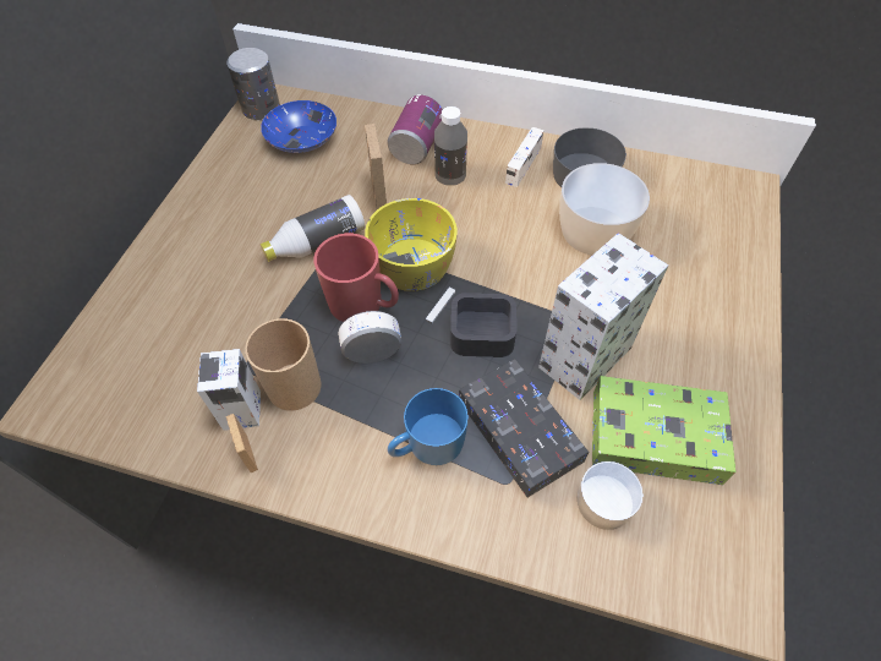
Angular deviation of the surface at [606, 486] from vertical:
90 deg
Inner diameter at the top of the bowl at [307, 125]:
13 centimeters
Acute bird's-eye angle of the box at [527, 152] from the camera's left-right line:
63 deg
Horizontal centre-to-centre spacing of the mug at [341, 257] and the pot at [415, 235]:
11 centimeters
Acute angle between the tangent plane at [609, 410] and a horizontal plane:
0 deg
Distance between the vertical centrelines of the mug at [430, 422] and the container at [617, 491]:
23 centimeters
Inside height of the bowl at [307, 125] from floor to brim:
3 centimeters
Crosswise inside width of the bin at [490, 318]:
7 centimeters
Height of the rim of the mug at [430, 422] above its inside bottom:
6 centimeters
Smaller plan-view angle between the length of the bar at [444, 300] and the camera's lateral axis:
59 deg
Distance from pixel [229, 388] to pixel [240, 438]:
6 centimeters
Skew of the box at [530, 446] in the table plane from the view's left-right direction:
59 deg
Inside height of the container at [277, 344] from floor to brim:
11 centimeters
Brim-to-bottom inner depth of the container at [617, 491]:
4 centimeters
